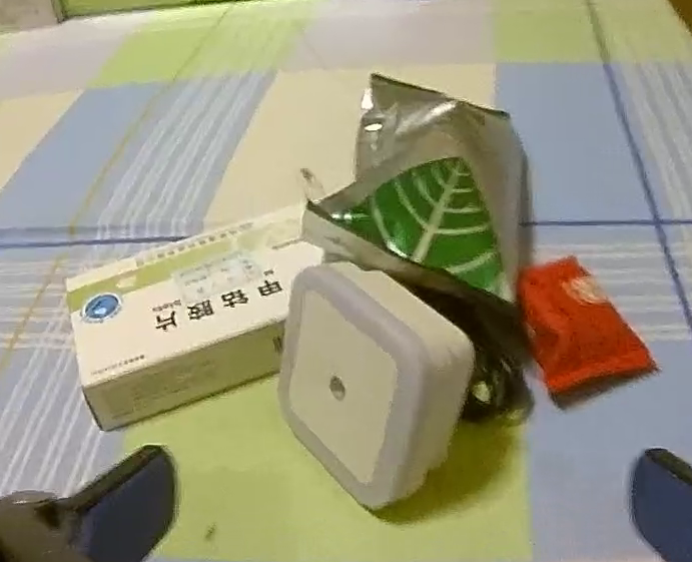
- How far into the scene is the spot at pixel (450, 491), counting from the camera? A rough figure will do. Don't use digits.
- Ten inches
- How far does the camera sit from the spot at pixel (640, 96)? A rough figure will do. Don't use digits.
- Seventeen inches
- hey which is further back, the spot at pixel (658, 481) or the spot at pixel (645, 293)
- The spot at pixel (645, 293)
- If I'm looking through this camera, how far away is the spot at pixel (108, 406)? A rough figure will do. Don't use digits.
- Eleven inches
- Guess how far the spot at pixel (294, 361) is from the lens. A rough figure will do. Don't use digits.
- Ten inches
